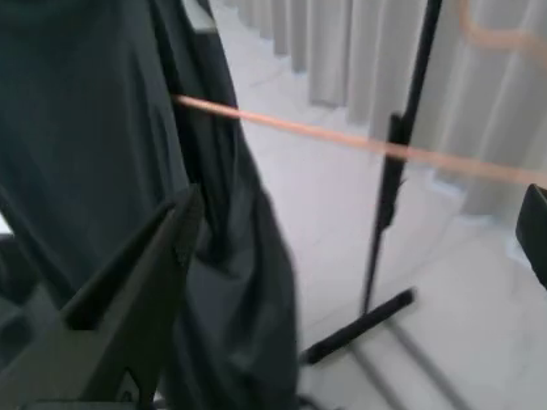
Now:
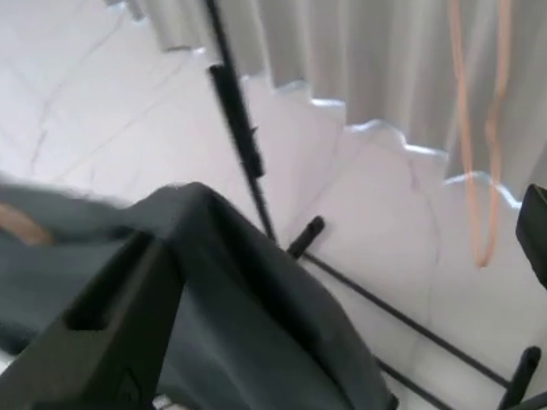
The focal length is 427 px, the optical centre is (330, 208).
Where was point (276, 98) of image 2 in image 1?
hidden
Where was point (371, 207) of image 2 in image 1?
[465, 298]
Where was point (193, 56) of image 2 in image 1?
[334, 114]
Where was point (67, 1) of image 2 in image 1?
[244, 44]
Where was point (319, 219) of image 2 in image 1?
[410, 291]
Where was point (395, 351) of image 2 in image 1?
out of view
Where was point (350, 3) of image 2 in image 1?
[504, 103]
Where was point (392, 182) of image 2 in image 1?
[492, 281]
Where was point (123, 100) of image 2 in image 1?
[264, 132]
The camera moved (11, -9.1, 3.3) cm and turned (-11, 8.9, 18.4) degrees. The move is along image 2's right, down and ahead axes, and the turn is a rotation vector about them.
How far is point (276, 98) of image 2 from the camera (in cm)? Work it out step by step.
In image 1: hidden, so can't triangulate
Depth by eye ≈ 168.6 cm
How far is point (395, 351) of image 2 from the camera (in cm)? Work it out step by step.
In image 1: out of view, so can't triangulate
Depth by eye ≈ 116.1 cm
